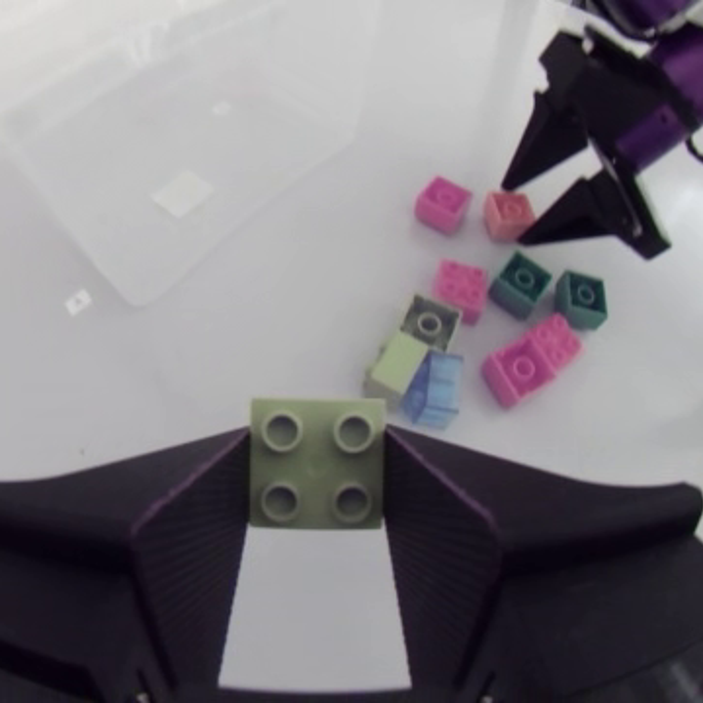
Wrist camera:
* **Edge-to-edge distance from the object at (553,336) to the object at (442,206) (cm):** 8.8
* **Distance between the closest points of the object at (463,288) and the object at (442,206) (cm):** 3.7
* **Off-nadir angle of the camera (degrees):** 26
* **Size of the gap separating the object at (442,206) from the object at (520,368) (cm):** 9.3
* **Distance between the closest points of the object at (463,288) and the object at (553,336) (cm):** 3.2
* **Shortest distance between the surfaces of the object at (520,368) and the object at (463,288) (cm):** 2.6
